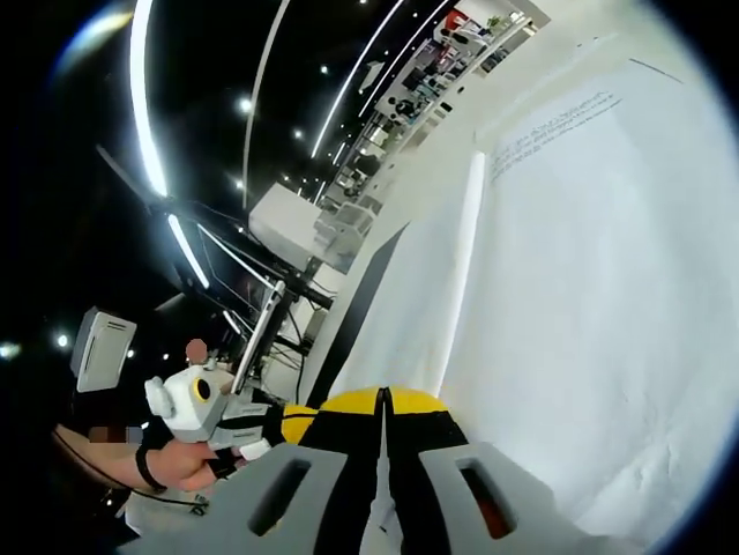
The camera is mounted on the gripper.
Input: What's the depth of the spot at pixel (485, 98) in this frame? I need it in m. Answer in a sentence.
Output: The depth is 0.41 m.
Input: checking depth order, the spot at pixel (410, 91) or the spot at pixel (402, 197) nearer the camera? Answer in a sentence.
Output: The spot at pixel (402, 197) is closer.
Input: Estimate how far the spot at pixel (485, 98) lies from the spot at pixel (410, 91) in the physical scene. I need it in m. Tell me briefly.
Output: Roughly 4.92 m in a straight line.
